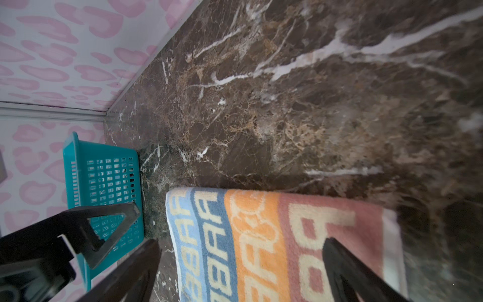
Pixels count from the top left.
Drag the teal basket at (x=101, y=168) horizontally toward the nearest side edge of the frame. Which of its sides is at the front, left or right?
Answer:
left
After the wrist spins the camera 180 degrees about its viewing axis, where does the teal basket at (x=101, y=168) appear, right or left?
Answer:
right
